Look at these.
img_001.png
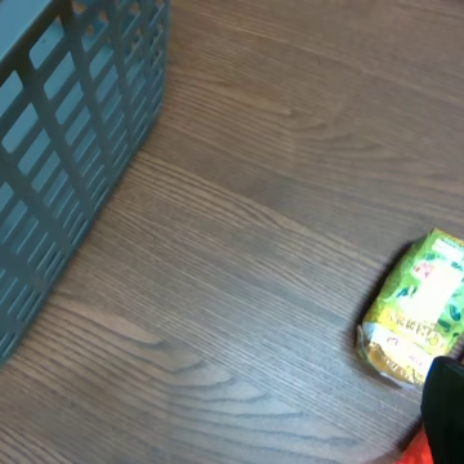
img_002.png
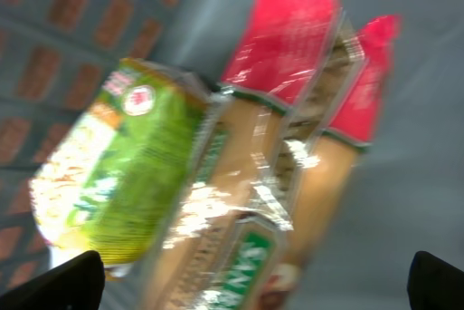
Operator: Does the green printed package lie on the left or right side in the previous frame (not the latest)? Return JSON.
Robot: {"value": "right"}
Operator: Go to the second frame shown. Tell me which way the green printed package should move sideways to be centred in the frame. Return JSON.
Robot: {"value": "right"}
